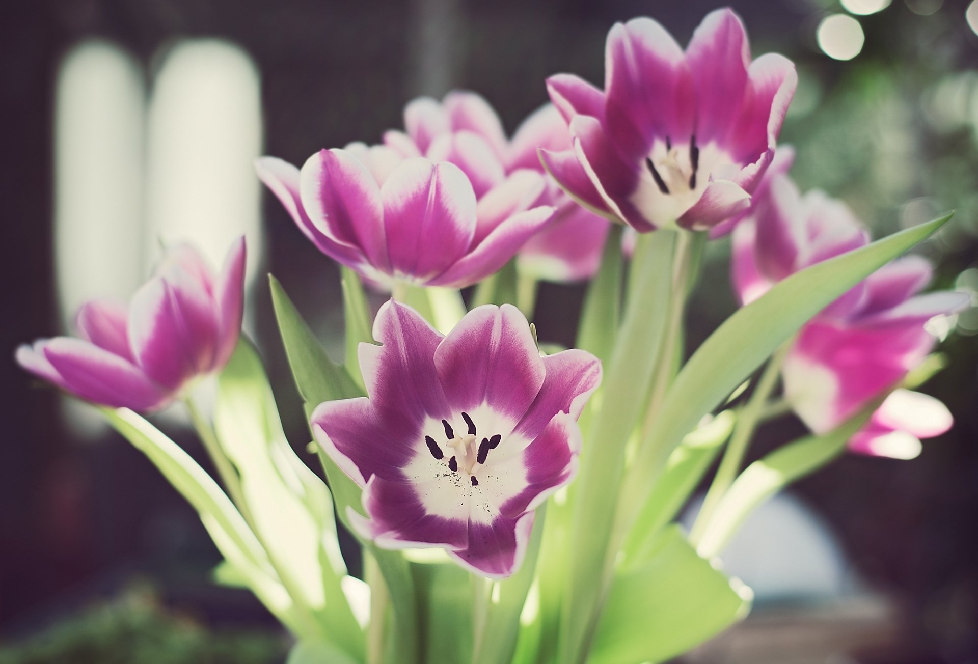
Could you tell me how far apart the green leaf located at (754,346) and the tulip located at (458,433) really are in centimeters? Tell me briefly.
Just about 9.1cm.
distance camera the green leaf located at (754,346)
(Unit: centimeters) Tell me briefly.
Somewhere near 36.6cm.
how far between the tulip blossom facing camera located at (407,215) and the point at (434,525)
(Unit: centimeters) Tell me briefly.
roughly 8.7cm
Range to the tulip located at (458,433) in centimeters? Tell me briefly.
34.8cm or so.
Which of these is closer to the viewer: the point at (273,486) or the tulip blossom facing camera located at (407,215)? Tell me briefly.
The tulip blossom facing camera located at (407,215).
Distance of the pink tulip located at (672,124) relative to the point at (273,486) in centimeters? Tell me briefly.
Around 17.6cm.
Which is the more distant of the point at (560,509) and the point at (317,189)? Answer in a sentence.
The point at (560,509) sits farther back.
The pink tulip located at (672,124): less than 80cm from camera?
Yes.
